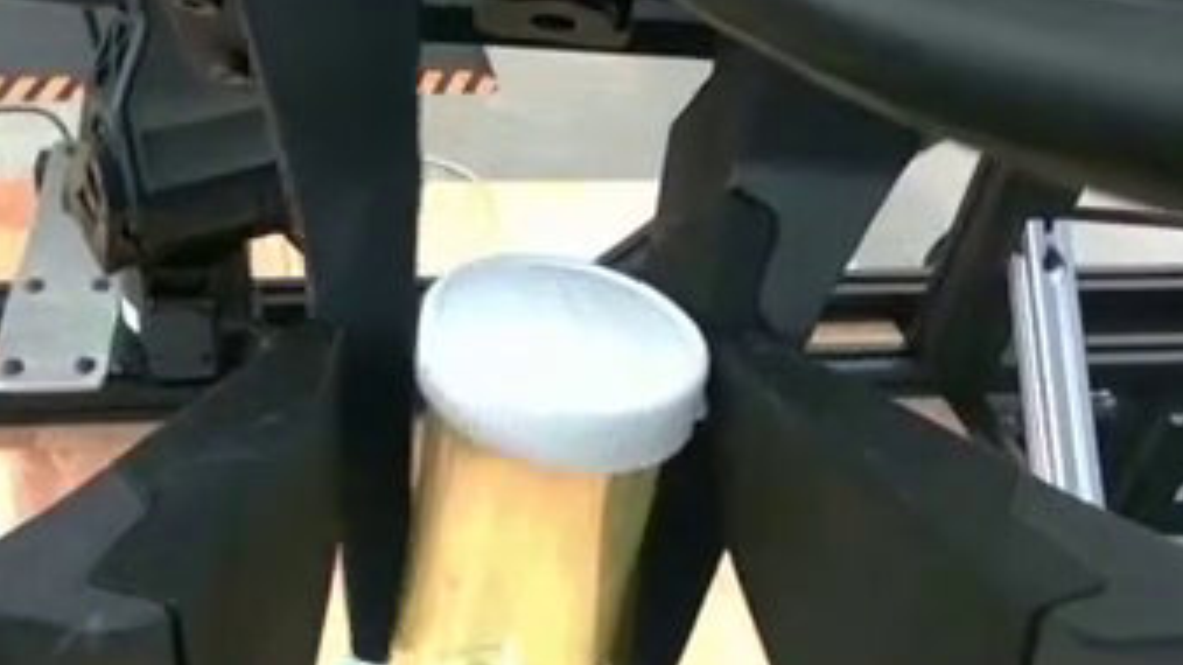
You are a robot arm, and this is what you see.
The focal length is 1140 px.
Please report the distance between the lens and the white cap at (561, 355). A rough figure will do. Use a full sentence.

The scene depth at the white cap at (561, 355) is 10 cm.

